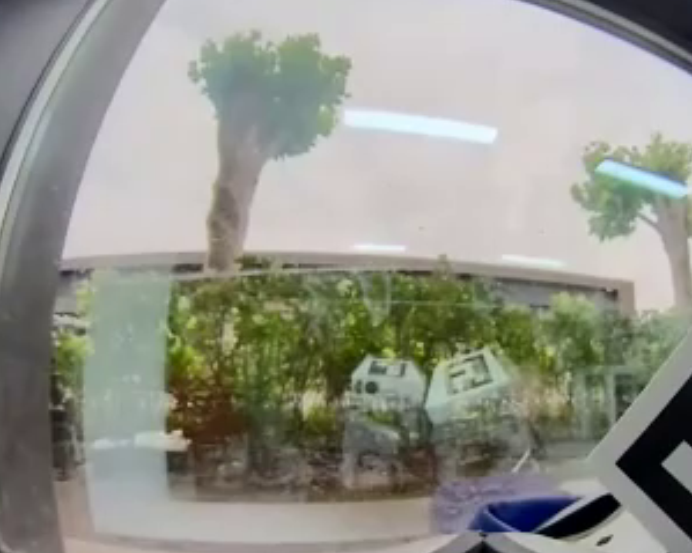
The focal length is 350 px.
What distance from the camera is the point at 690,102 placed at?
0.310m

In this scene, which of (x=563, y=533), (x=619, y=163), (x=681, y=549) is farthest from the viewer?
(x=619, y=163)

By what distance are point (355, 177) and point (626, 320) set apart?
282mm

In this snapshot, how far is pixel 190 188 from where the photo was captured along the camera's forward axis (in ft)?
1.123

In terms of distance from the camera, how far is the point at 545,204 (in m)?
0.287

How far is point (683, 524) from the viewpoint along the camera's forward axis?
4.1 cm

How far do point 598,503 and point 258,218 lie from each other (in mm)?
327

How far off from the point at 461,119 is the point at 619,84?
215 millimetres

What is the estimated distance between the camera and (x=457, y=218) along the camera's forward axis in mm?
293

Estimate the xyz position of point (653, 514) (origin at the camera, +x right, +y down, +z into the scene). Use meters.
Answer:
(0.070, 0.056, 0.048)

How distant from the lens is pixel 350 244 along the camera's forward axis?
305 millimetres

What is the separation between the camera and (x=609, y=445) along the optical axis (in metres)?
0.063

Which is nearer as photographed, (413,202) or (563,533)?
(563,533)

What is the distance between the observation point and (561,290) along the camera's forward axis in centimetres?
27.0

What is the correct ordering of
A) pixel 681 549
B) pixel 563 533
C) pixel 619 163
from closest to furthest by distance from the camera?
pixel 681 549, pixel 563 533, pixel 619 163

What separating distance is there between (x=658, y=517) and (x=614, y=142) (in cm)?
38.5

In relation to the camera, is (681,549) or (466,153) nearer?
(681,549)

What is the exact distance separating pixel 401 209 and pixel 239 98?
0.660ft

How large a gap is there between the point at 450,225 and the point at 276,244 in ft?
0.483

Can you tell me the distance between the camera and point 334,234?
308mm

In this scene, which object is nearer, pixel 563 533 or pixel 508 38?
pixel 563 533

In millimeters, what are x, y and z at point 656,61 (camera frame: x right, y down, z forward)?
(368, -321, 325)

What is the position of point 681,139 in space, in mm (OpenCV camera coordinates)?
(378, -197, 296)
